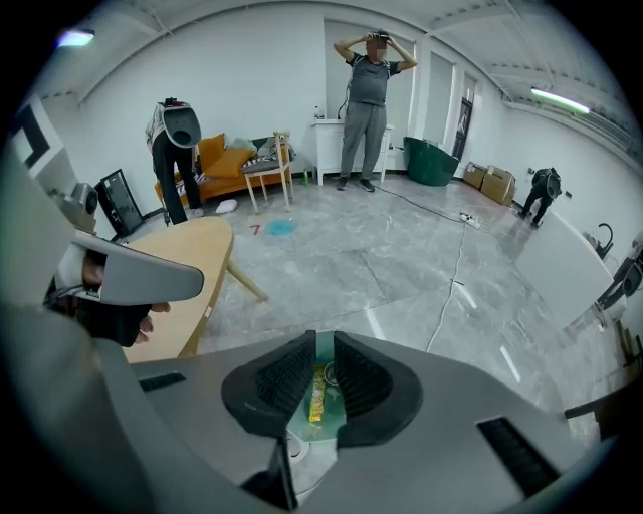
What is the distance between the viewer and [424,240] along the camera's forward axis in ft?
3.288

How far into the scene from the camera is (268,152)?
5.199 ft

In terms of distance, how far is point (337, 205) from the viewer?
1401mm

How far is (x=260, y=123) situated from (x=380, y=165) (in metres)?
1.709

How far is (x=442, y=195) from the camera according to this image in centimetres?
175.2

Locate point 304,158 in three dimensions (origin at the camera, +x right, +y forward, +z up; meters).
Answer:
(-0.295, 1.935, 1.470)

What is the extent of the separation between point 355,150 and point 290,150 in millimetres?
705

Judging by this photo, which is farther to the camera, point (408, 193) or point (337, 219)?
point (408, 193)

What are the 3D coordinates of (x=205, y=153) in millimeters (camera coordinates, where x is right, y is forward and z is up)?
(-1524, 1388, 1362)

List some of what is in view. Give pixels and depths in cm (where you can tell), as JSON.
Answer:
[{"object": "bin", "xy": [327, 429]}, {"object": "orange sofa", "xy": [227, 162], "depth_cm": 127.7}, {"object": "wrapper", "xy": [317, 393], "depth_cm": 35.5}]

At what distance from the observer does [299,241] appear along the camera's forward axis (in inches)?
40.15

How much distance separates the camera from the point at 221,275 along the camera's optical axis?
0.787 ft

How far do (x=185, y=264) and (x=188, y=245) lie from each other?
0.253ft

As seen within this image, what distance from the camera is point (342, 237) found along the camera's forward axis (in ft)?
3.407

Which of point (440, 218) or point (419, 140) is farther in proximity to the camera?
point (419, 140)

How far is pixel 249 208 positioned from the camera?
1.455 m

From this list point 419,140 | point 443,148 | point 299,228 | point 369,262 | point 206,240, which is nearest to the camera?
point 206,240

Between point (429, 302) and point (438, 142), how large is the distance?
353.1 cm
